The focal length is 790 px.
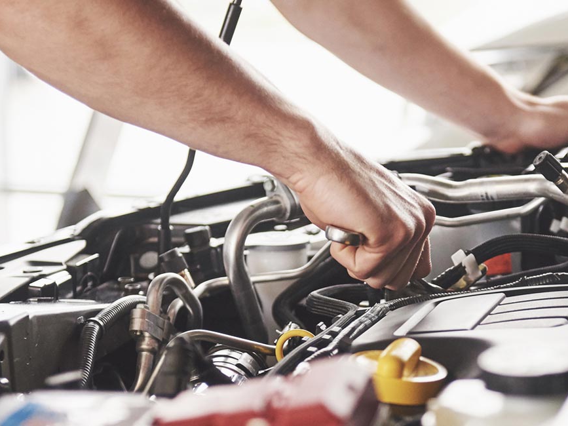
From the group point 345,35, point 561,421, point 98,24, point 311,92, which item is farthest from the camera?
point 311,92

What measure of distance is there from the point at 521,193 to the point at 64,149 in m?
8.33

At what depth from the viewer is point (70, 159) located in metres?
8.70

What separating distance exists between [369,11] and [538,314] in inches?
34.5

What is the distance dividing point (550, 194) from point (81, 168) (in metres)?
2.99

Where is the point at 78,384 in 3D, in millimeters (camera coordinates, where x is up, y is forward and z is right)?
(-123, 586, -146)

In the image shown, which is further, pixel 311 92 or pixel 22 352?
pixel 311 92

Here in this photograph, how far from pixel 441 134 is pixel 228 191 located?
1280 mm

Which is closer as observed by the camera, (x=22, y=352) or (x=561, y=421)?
(x=561, y=421)

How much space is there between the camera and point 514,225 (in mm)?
1034

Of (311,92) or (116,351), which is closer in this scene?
(116,351)

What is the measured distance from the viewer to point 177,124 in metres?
0.72

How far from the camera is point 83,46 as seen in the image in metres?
0.67

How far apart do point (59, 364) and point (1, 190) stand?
18.0ft

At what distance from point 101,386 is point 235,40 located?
6.83m

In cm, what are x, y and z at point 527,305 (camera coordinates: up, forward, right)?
(-8, 63, 20)

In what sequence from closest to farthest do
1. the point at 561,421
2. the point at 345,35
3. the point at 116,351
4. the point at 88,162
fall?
the point at 561,421 < the point at 116,351 < the point at 345,35 < the point at 88,162

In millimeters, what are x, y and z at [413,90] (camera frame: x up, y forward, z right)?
(224, 1419, 235)

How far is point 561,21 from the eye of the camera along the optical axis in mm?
2308

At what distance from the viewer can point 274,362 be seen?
811 mm

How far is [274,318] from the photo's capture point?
2.99 ft

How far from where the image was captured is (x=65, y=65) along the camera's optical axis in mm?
695

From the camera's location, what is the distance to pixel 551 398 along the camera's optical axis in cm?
45
